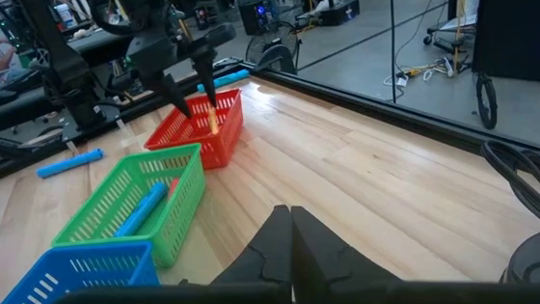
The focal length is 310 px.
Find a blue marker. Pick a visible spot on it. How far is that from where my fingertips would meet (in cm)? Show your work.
Where the fingertips would meet: at (289, 220), depth: about 10.9 cm
Blue marker: at (94, 155), depth: about 56.0 cm
Ahead = object depth - fingertip depth = 56.0 - 10.9 = 45.1 cm
Right of the fingertips: about -30.9 cm
Down from the fingertips: about -3.9 cm
Total distance = sqrt(ahead^2 + right^2 + down^2) = sqrt(45.1^2 + (-30.9)^2 + (-3.9)^2) = 54.8 cm
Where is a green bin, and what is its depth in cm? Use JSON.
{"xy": [143, 169], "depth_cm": 41.0}
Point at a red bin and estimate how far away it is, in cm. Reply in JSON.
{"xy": [179, 131], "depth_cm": 50.2}
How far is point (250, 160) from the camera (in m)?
0.43
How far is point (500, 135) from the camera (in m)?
0.31
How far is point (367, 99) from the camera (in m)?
0.46
